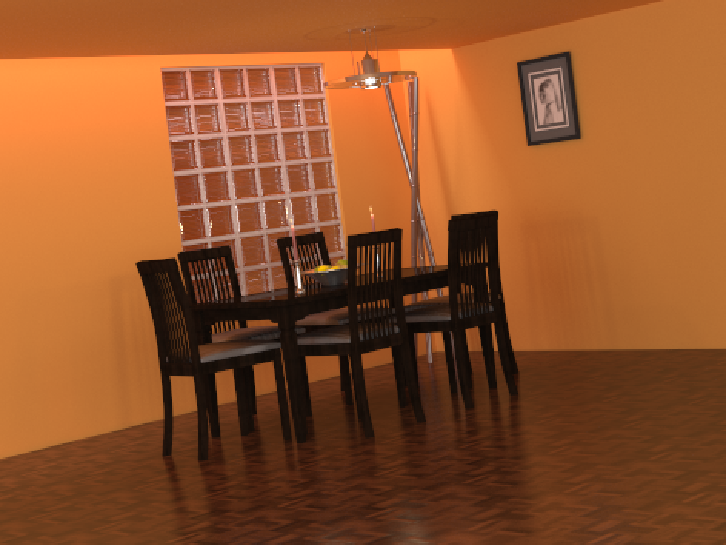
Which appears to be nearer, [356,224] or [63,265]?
[63,265]

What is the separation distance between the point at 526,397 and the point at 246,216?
200 cm

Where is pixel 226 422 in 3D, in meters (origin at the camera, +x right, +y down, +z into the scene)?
(-0.62, 0.68, 6.35)

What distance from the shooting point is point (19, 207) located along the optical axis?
6.28 meters

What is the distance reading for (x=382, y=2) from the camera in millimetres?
5451

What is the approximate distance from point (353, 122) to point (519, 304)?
138 cm

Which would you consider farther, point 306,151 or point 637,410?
point 306,151

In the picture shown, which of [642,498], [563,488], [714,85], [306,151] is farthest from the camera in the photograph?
[306,151]

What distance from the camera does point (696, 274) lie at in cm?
662

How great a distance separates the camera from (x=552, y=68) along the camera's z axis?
707 cm

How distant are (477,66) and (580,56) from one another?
0.73 meters

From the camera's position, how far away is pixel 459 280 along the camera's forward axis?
5864mm

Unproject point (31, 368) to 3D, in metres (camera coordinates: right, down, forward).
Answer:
(-1.49, 0.43, 6.29)

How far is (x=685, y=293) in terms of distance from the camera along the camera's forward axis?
6.68 meters

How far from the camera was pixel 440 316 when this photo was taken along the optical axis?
5.88 metres

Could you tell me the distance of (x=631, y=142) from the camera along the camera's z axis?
22.3 feet

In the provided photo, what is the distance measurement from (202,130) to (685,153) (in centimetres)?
243

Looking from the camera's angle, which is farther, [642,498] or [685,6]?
[685,6]

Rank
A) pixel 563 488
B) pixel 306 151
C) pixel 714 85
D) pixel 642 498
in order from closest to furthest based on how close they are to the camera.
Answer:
1. pixel 642 498
2. pixel 563 488
3. pixel 714 85
4. pixel 306 151

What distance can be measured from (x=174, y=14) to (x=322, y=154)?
97.3 inches

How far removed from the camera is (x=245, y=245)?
281 inches

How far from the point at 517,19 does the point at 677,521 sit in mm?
3542

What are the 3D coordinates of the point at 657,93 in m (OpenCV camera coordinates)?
(1.45, -0.88, 6.63)
